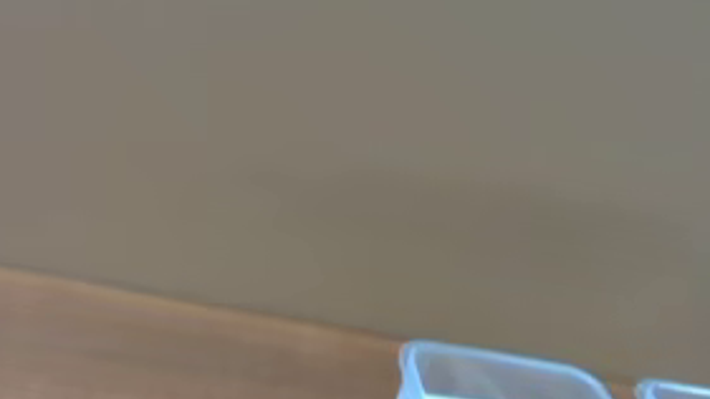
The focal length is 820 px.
At what distance from the camera does the spot at pixel (226,301) appear? Answer in mm. Answer: 669
The spot at pixel (66,364) — depth? Answer in mm. Answer: 542
So how far away from us is the spot at pixel (54,162) in this picture? Answer in mm. Answer: 614
Report the depth value at the spot at pixel (198,233). Answer in mm. Answer: 644
Not the pixel distance, the real one: how far is the spot at pixel (226,301) from the spot at pixel (54,162)? Answer in mm. Answer: 170
